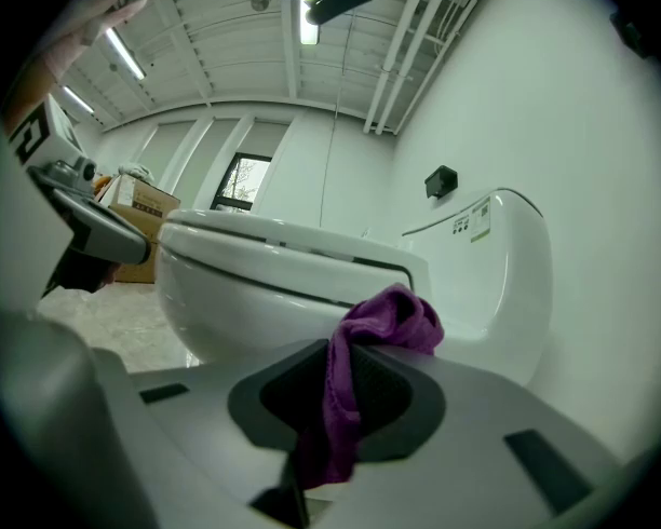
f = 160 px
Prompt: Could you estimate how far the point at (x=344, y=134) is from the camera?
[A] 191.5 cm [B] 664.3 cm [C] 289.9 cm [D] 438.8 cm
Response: A

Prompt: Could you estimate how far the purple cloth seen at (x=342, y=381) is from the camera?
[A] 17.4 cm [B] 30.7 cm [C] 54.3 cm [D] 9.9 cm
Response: D

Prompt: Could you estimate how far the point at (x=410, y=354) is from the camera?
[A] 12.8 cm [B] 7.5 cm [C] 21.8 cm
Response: B

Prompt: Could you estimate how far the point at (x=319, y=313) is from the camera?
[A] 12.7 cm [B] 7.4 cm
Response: A

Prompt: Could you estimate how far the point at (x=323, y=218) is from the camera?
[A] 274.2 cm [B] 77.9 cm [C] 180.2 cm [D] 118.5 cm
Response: C

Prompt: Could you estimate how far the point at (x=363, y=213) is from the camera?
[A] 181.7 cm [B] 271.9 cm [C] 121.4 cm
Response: A

